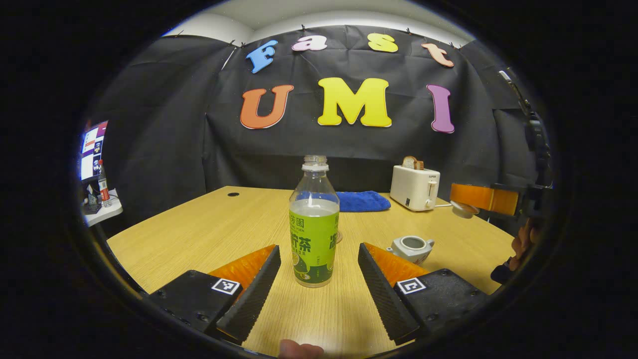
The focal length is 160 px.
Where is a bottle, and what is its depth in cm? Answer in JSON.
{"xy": [313, 213], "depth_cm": 15.4}
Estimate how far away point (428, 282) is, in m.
0.06
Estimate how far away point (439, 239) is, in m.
0.27
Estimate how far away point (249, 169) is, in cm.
73.8
